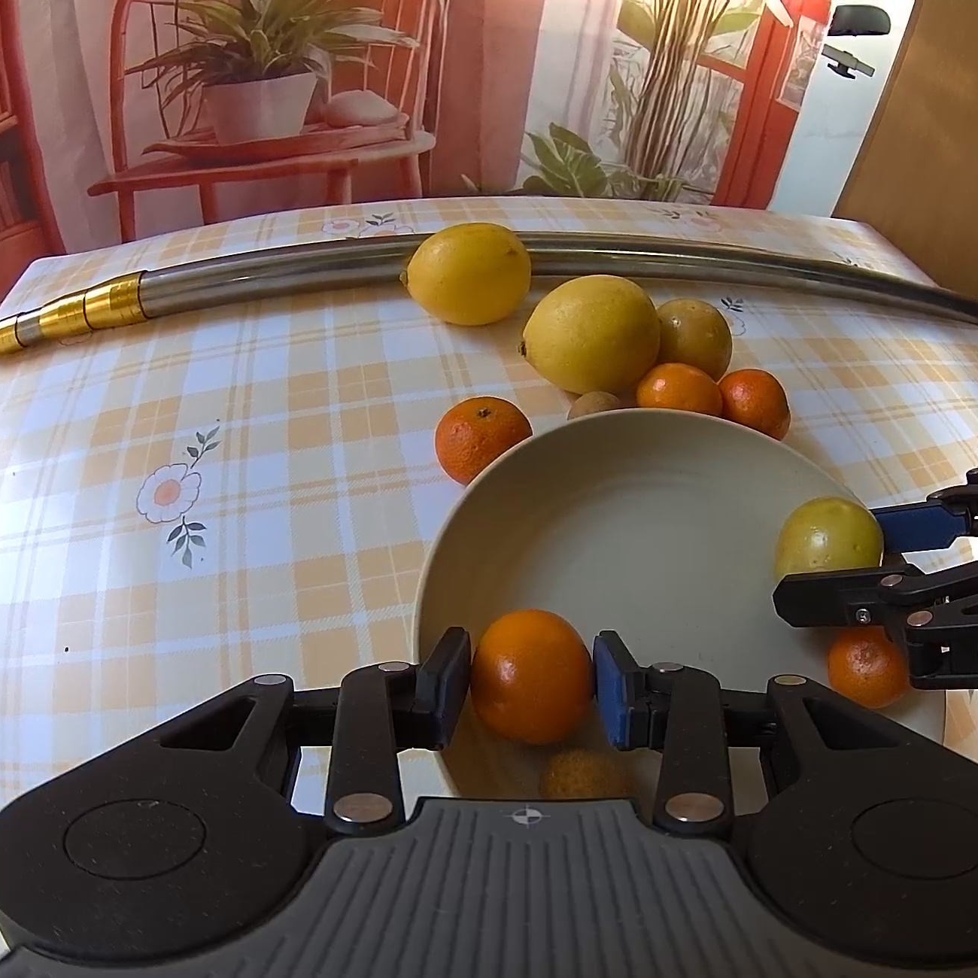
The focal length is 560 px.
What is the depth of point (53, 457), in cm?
20.2
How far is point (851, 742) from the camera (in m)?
0.07
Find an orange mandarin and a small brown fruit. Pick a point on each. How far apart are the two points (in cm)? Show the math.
Orange mandarin: pixel (532, 655), depth ≈ 13.7 cm
Small brown fruit: pixel (584, 776), depth ≈ 13.8 cm
Gap across the image ≈ 3.8 cm
Depth gap = 13.8 - 13.7 = 0.1 cm
Straight-line distance = √(gap across the image² + depth gap²) = √(3.8² + 0.1²) = 3.8 cm
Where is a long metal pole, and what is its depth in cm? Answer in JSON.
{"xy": [276, 283], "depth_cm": 27.6}
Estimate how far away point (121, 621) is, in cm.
16.8
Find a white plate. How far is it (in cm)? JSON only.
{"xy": [637, 490], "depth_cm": 22.6}
